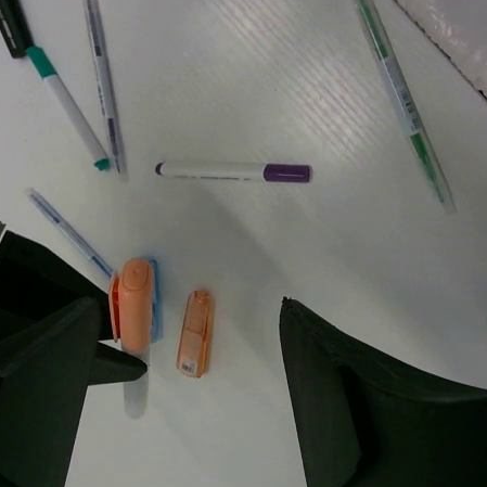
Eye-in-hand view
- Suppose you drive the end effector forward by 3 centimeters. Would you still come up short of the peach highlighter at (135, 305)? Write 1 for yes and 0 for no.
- 0
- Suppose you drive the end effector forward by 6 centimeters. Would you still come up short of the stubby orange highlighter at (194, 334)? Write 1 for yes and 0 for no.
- 1
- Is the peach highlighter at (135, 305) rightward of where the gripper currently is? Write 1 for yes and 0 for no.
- 0
